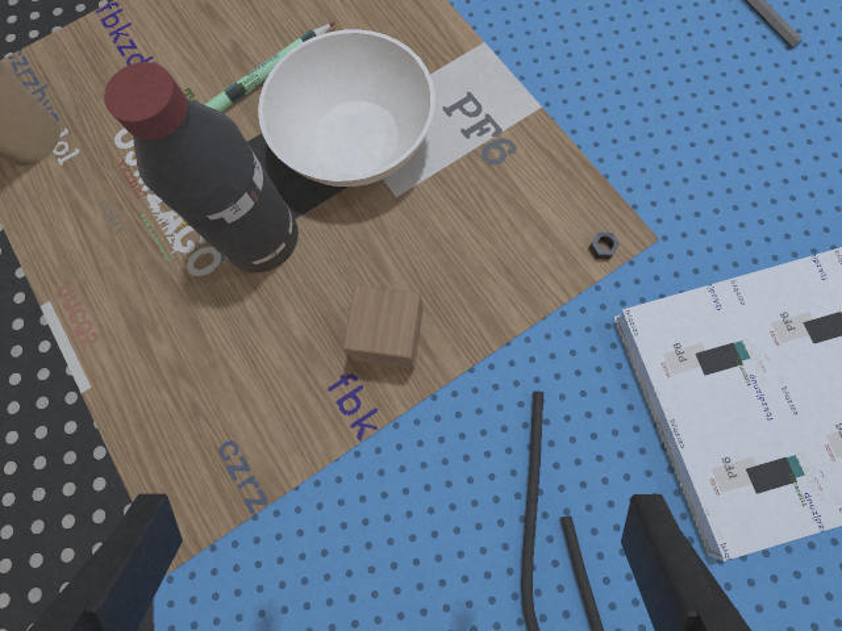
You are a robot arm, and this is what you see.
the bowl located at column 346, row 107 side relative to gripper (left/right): left
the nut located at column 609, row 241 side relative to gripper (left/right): right
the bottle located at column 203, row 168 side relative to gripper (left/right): left
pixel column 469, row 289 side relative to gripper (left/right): right
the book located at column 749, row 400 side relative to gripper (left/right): right
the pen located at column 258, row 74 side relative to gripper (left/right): left
